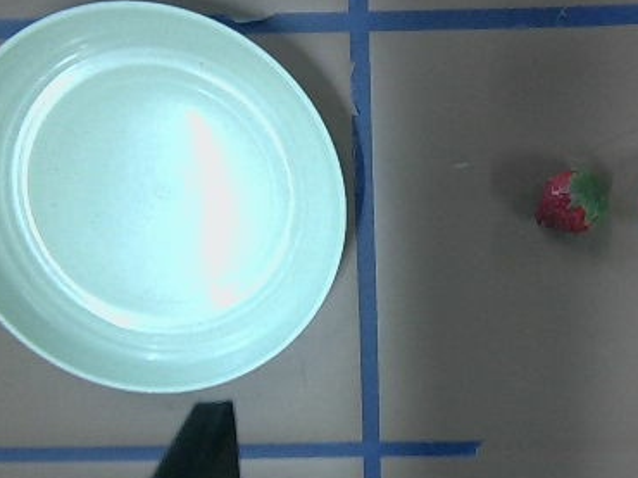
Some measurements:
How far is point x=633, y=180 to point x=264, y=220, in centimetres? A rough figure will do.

19 centimetres

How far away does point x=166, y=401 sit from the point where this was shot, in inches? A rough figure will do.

18 inches

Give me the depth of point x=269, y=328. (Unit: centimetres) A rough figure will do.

43 centimetres

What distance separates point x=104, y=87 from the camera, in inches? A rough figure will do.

16 inches

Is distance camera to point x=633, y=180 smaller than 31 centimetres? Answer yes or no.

no

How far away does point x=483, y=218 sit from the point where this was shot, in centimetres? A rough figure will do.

42 centimetres

